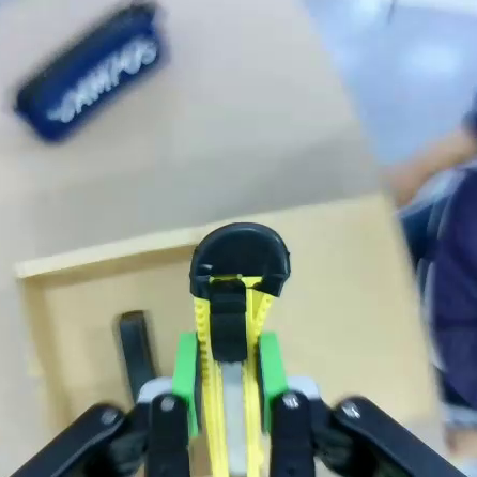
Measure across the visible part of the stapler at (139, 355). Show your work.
Real span ≈ 3.0 cm
Endpoints: (122, 359), (152, 353)
Span in the image = √((152 − 122)² + (359 − 353)²) = 31 px
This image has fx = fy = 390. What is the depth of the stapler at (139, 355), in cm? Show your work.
Distance from the camera = focal length × real span ÷ span in the image = 390 × 3.0 ÷ 31 = 37.7 cm
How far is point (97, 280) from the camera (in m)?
0.414
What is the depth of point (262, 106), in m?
0.491
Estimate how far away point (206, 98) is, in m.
0.482
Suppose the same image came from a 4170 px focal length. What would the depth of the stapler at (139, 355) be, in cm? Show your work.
Distance from the camera = focal length × real span ÷ span in the image = 4170 × 3.0 ÷ 31 = 403.5 cm
